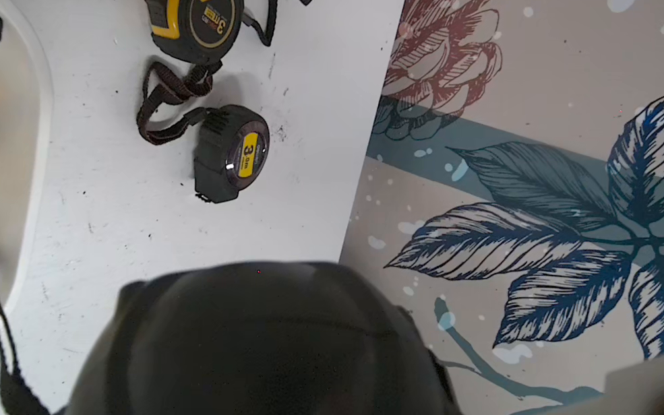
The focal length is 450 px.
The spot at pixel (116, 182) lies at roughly 29.1 cm from the camera.
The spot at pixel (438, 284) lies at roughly 67.2 cm from the camera.
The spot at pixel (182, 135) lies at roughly 32.7 cm from the camera.
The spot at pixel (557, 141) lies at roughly 56.2 cm from the camera.
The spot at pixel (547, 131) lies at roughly 56.5 cm from the camera.
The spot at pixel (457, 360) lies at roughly 67.7 cm from the camera.
